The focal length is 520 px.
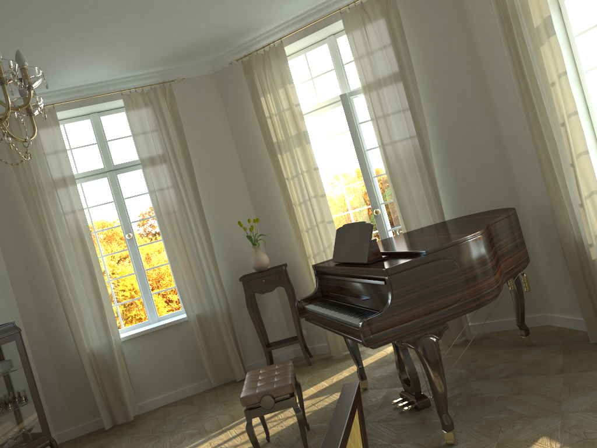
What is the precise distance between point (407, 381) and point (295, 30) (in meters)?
3.72

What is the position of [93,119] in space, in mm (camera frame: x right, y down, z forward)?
(-2367, -1202, 5972)

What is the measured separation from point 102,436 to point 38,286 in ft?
5.54

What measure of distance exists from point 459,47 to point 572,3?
1004 millimetres

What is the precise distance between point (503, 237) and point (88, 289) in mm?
4047

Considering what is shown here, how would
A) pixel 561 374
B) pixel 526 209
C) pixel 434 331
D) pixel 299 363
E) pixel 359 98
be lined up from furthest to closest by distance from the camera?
pixel 299 363
pixel 359 98
pixel 526 209
pixel 561 374
pixel 434 331

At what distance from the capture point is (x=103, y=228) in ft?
19.6

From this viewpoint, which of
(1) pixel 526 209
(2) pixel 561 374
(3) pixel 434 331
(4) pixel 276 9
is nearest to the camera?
(3) pixel 434 331

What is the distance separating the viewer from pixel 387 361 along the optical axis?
5031 mm

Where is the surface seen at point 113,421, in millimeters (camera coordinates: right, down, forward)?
(-1954, 2083, 5458)

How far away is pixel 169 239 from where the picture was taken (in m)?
5.67

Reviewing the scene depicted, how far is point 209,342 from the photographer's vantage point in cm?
578

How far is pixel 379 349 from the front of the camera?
5495 millimetres

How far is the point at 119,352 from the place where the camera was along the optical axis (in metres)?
5.44

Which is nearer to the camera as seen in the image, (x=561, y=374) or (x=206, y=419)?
(x=561, y=374)

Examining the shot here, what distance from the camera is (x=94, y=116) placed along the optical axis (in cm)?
598

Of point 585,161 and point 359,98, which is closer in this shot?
point 585,161

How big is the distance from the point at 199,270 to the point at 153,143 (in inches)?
58.3

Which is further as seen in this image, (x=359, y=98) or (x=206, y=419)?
(x=359, y=98)

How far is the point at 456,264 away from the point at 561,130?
4.78 feet

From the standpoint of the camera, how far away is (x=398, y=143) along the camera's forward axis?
5008 mm

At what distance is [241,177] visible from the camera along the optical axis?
6099 mm

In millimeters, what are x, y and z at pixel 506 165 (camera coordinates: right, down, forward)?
(1904, -531, 4737)
